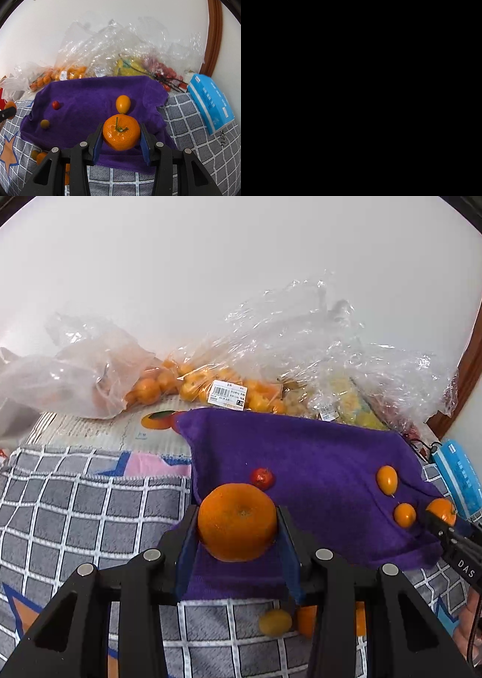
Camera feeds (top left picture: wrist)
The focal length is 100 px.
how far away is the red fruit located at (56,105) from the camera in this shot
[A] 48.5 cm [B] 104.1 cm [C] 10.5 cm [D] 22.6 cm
D
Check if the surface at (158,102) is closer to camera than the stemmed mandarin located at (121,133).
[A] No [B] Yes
A
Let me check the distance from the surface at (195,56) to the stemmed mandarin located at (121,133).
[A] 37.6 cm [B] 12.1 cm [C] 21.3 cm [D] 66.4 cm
A
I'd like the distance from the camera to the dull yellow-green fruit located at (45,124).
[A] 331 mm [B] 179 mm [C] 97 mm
B
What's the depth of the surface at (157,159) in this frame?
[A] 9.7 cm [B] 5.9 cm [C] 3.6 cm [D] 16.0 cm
B
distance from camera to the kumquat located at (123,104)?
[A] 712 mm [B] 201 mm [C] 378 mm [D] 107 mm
B
